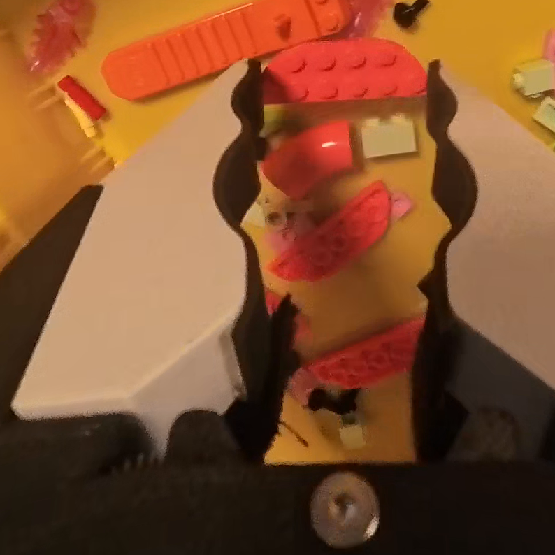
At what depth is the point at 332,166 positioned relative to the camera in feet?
0.542

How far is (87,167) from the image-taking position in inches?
6.87

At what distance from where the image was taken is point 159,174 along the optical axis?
9.8 cm

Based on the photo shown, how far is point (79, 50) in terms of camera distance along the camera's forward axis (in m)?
0.164

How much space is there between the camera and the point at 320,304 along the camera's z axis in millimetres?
207

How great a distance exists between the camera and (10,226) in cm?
14.3
